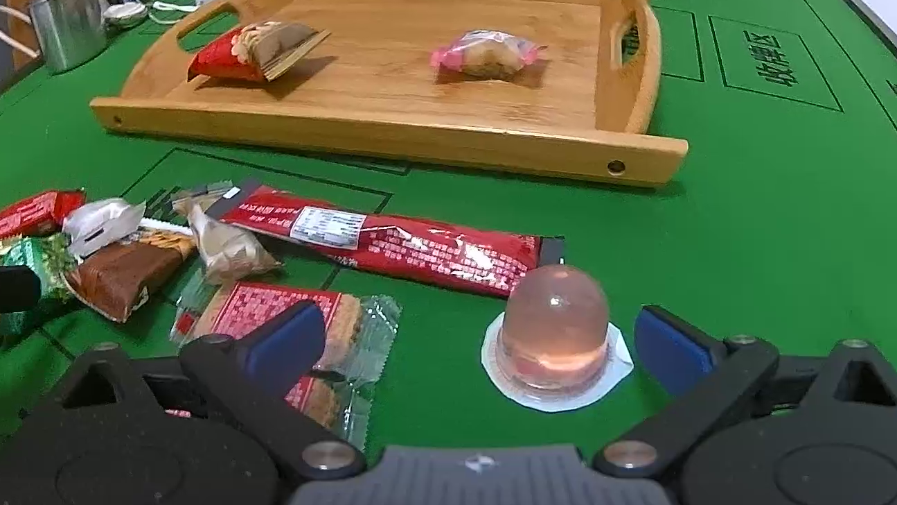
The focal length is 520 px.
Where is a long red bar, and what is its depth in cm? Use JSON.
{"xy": [411, 250], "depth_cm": 19.8}
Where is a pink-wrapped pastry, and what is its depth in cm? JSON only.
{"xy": [485, 55], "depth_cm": 30.2}
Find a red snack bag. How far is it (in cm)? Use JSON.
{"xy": [245, 55], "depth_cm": 30.1}
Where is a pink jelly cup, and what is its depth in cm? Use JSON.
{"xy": [556, 329], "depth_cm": 14.4}
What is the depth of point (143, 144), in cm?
29.2
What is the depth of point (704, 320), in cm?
18.0
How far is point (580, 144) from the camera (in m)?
0.228
